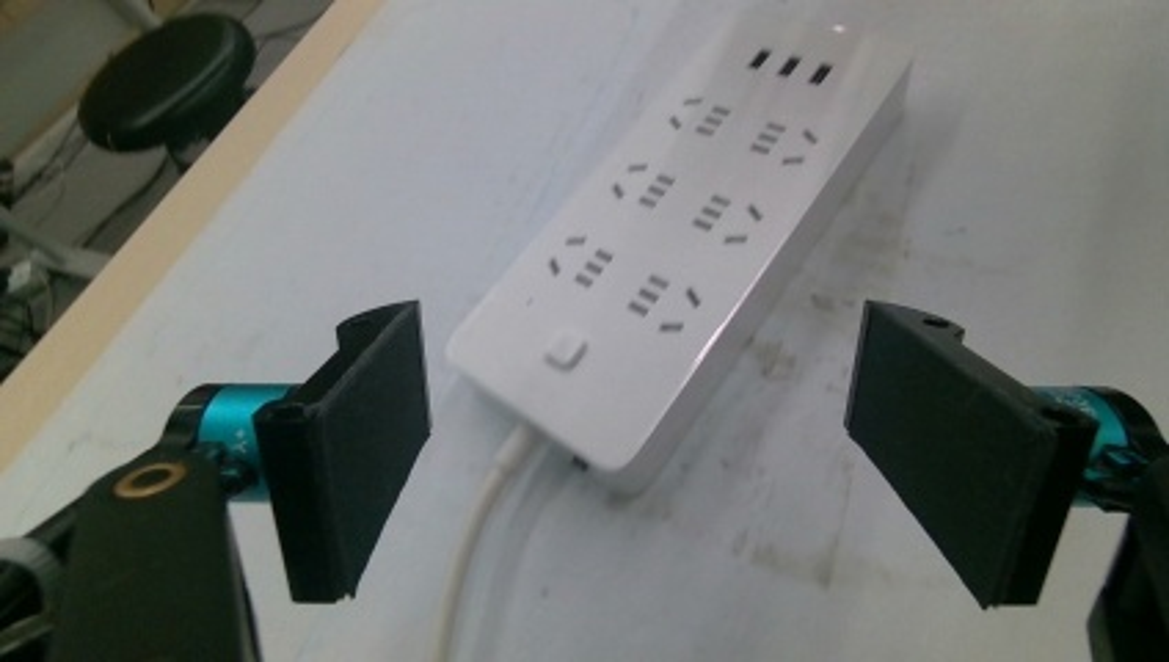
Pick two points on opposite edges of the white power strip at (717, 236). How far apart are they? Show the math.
Physical size ≈ 8.9 cm
Edges: (612, 156), (782, 286)
Apparent size = sqrt((782 - 612)^2 + (286 - 156)^2) = 214 px
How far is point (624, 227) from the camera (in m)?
0.232
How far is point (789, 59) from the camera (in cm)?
25.5
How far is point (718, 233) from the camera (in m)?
0.220
